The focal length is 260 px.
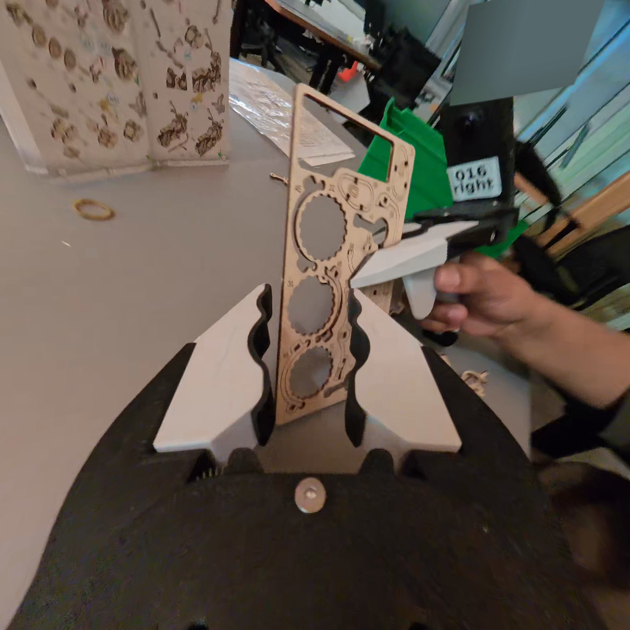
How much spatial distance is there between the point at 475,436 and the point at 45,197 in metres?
0.271

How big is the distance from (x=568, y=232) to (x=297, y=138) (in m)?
2.583

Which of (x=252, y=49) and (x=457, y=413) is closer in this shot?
(x=457, y=413)

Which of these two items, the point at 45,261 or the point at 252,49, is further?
the point at 252,49

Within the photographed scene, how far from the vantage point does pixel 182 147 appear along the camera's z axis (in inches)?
10.02

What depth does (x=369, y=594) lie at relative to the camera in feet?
0.129

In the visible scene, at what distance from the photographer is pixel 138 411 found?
0.070m

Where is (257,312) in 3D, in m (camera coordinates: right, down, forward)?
(-0.024, -0.001, 0.110)

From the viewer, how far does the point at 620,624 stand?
0.173 meters

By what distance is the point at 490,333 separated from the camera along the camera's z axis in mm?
253

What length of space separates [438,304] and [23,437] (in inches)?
10.23

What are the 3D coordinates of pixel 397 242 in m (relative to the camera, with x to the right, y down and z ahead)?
(0.055, -0.048, 0.175)

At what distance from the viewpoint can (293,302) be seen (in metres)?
0.226

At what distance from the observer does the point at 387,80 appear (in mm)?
2635

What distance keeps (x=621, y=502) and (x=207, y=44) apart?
566 millimetres

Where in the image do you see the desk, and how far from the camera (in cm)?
[143, 272], 18.1 cm

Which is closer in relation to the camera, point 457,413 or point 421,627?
point 421,627

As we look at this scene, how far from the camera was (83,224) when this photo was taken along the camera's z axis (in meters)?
0.179

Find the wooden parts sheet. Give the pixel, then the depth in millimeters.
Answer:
(344, 259), 152 millimeters
